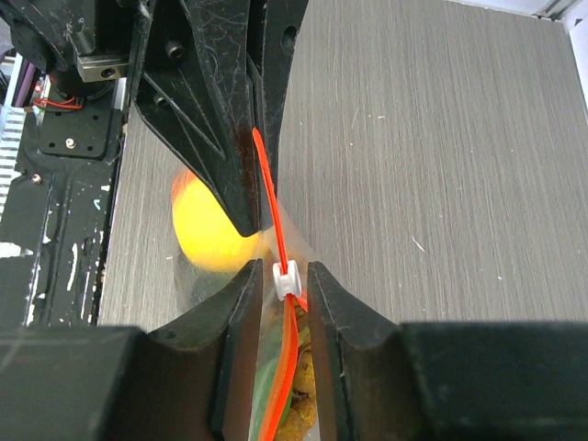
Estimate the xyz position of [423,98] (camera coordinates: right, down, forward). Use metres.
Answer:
(0.199, -0.187, 0.534)

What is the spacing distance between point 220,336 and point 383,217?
1.379 ft

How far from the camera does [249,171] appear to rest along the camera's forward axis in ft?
0.479

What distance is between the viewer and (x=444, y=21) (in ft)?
1.925

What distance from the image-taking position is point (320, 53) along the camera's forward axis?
20.41 inches

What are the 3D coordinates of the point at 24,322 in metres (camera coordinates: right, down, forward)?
(-0.264, 0.097, 0.356)

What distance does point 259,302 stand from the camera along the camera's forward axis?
131mm

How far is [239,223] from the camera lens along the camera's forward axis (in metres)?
0.165

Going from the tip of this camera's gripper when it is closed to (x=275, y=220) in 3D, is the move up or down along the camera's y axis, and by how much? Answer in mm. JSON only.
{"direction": "up", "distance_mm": 19}

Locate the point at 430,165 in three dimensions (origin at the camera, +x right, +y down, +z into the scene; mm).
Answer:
(198, -83, 504)

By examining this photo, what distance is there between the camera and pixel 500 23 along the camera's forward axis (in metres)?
0.613

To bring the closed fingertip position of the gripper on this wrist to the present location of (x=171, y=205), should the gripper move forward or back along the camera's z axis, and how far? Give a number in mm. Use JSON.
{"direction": "forward", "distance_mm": 270}

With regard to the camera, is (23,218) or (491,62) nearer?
(23,218)

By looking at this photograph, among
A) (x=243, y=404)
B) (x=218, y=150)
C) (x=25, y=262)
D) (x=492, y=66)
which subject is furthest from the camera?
(x=492, y=66)

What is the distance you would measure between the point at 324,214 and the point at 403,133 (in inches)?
6.89

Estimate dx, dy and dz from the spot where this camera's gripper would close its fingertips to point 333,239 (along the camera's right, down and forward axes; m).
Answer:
(0.058, 0.000, 0.297)

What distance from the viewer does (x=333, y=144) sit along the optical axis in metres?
0.482

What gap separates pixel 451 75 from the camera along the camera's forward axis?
55.8cm

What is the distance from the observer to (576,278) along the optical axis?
0.503 metres

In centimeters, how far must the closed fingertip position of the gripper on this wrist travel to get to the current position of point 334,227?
30.8

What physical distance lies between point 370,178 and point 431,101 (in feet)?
0.558

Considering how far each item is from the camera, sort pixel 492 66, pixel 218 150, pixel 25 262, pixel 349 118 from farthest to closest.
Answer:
pixel 492 66 > pixel 349 118 > pixel 25 262 > pixel 218 150

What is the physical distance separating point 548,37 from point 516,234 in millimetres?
391

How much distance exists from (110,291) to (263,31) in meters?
0.344

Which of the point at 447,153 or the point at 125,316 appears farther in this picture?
the point at 447,153

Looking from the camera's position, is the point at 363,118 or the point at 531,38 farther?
the point at 531,38

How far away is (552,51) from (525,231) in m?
0.352
